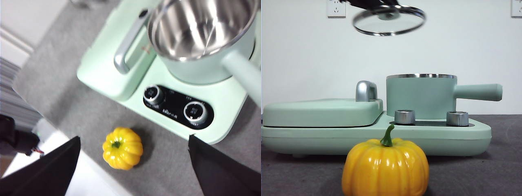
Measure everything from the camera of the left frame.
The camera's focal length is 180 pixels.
Query: What's the minimum gripper opening that fits around the pumpkin located at (123, 148)? Give it in inches. Roughly is fine. Tell me briefly.
Result: Just about 3 in.
Query: Give me the depth of the pumpkin located at (123, 148). Give it in inches. Roughly is fine. Tell me briefly.
Result: 14 in.
